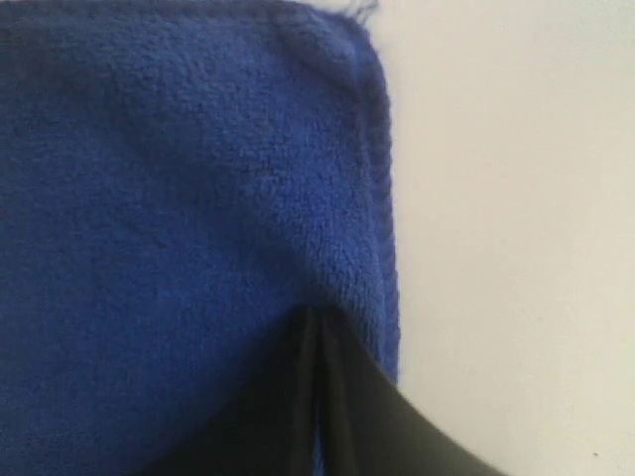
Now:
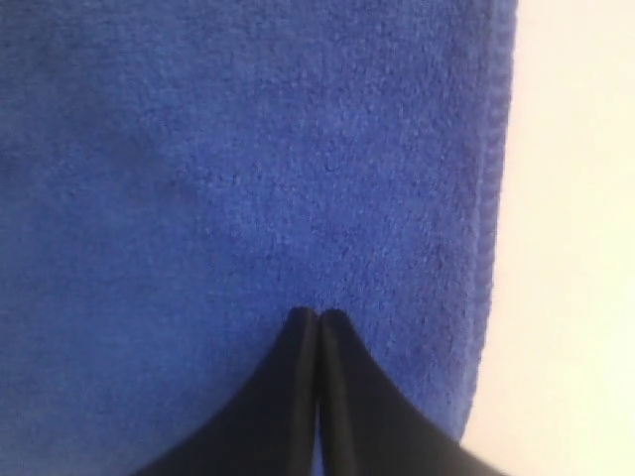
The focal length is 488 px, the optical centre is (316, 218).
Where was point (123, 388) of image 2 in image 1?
out of view
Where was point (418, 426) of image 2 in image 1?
on the gripper
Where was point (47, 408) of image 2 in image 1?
out of view
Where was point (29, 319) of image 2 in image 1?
out of view
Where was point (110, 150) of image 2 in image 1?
out of view
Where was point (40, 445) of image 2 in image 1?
out of view
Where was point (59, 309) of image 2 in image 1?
out of view
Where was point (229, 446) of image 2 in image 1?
on the gripper
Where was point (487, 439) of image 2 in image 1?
out of view
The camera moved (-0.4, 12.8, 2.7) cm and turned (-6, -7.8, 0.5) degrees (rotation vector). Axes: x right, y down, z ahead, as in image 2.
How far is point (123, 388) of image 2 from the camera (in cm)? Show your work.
Match in image 1: out of view, so can't triangulate
Depth by eye ≈ 12.6 cm
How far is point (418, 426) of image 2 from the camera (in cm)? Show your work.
Match in image 1: it moves with the camera, so can't triangulate
Depth by eye ≈ 7.1 cm
